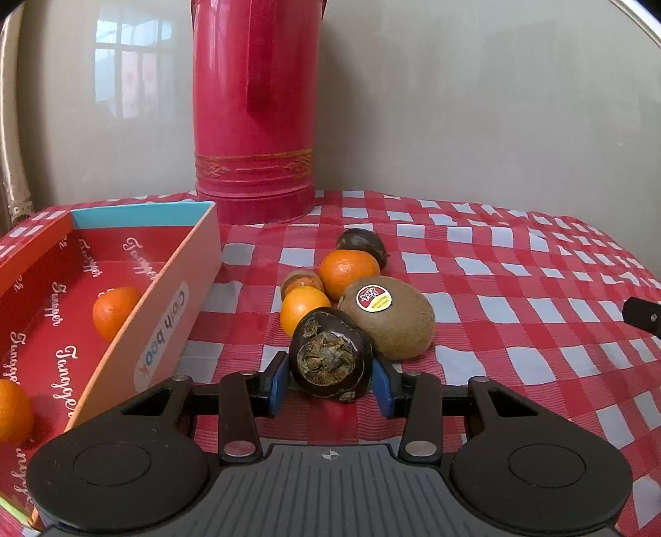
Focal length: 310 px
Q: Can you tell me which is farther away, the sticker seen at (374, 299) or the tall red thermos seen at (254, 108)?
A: tall red thermos
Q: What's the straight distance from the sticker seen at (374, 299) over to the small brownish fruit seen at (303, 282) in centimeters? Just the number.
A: 5.4
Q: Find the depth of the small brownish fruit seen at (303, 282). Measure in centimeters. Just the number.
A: 19.5
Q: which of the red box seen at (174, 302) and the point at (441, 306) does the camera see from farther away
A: point at (441, 306)
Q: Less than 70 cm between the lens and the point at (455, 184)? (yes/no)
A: yes
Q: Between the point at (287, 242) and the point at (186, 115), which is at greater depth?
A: point at (186, 115)
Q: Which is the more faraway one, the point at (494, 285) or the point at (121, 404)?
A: point at (494, 285)
